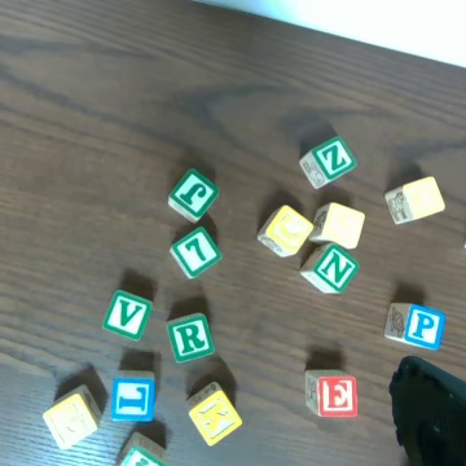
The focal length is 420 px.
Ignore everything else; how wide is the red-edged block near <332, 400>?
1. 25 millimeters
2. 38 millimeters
2.

